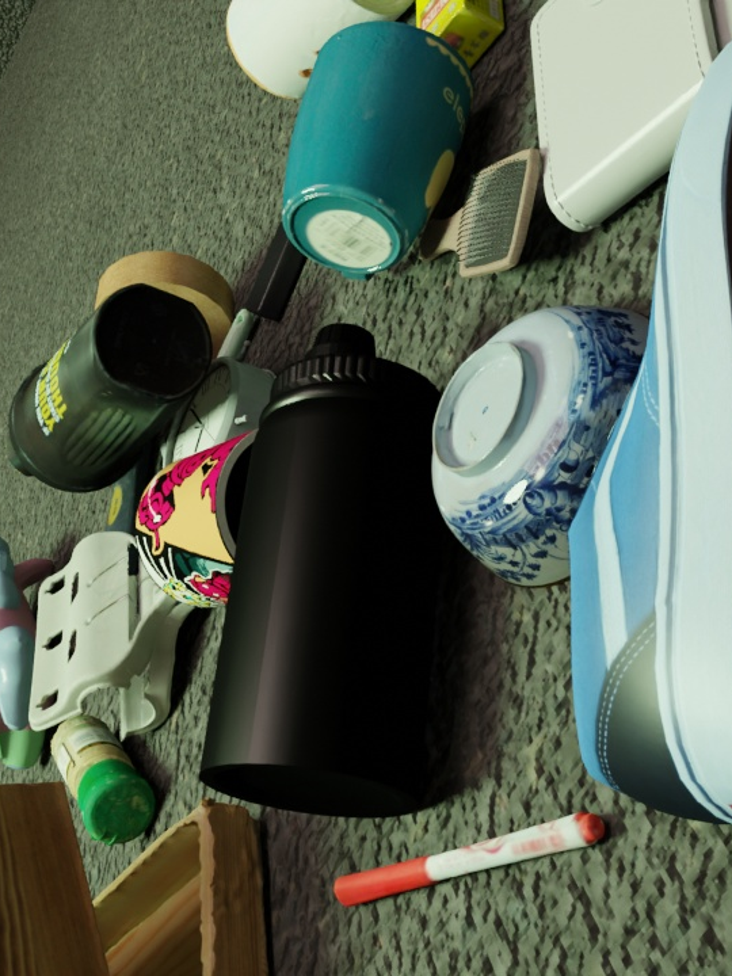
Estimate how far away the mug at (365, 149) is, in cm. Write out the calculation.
Edges: (413, 26), (332, 269)
Physical size across the line of sight ≈ 13.0 cm
Size in pixels = √((413 − 332)² + (269 − 26)²) = 256 px
Focal length ≈ 1240 px
Distance from the camera = focal length × physical size / size in pixels = 1240 × 13.0 / 256 = 63.0 cm
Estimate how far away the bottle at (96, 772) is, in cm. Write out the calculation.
Edges: (75, 715), (132, 839)
Physical size across the line of sight ≈ 8.1 cm
Size in pixels = √((132 − 75)² + (839 − 715)²) = 136 px
Distance from the camera = focal length × physical size / size in pixels = 1240 × 8.1 / 136 = 73.9 cm
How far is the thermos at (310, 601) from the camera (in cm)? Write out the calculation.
Edges: (372, 334), (300, 813)
Physical size across the line of sight ≈ 20.4 cm
Size in pixels = √((372 − 300)² + (813 − 334)²) = 484 px
Distance from the camera = focal length × physical size / size in pixels = 1240 × 20.4 / 484 = 52.3 cm
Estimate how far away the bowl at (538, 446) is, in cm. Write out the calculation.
Edges: (600, 306), (507, 582)
Physical size across the line of sight ≈ 11.1 cm
Size in pixels = √((600 − 507)² + (582 − 306)²) = 291 px
Distance from the camera = focal length × physical size / size in pixels = 1240 × 11.1 / 291 = 47.3 cm
